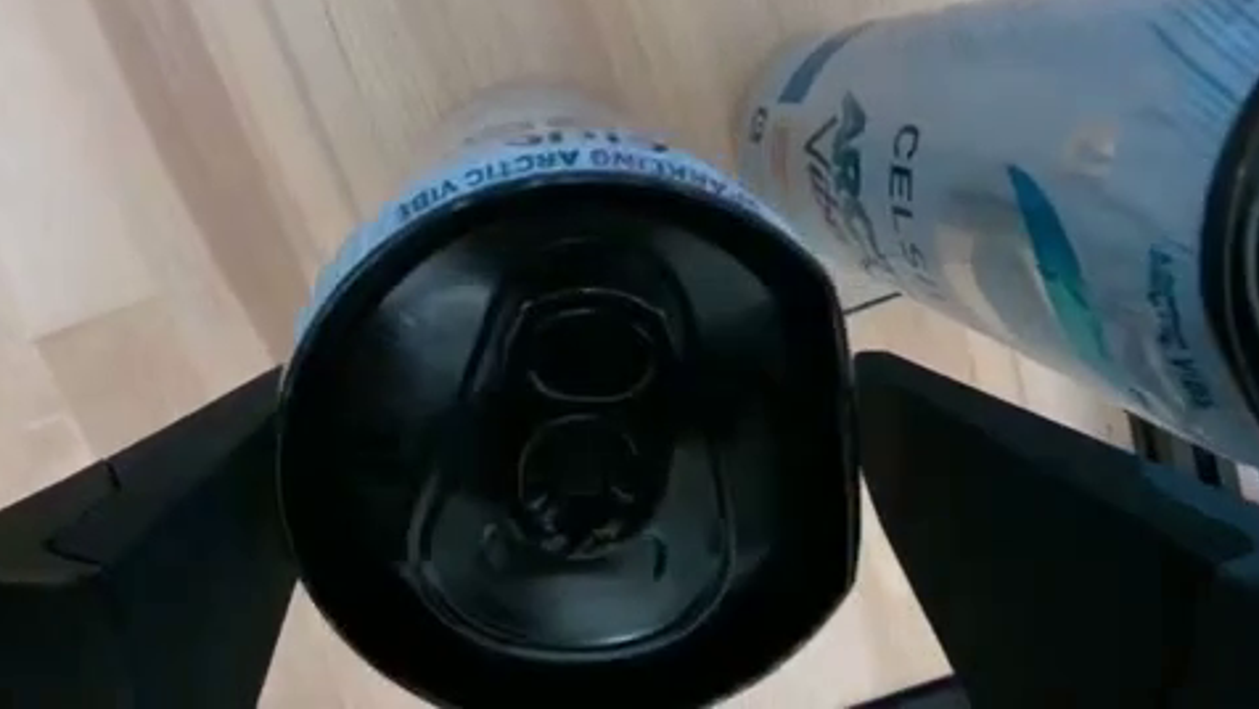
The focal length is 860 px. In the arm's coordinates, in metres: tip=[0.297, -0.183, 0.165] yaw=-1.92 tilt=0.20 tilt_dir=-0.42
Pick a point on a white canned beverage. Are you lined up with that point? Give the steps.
White canned beverage: pixel (1069, 152)
Spot straight below the gripper: (601, 384)
Error right in the picture ≈ 0.049 m
Error up in the picture ≈ 0.030 m
Picture right, in the arm's axes = (cos(yaw), sin(yaw)) = (cos(-1.92), sin(-1.92)) = (-0.342, -0.940)
Picture up, in the arm's axes = (-sin(yaw), cos(yaw)) = (0.940, -0.342)
Move = error right × picture right + error up × picture up = 0.049 × (-0.342, -0.940) + 0.030 × (0.940, -0.342) = (0.011, -0.056) m
Target = tip + move = (0.297, -0.183) + (0.011, -0.056) = (0.308, -0.239) m
Length of the move = √(0.011² + (-0.056)²) = 0.057 m
Lined up (within 0.02 m)? 0.057 ≥ 0.02, so no
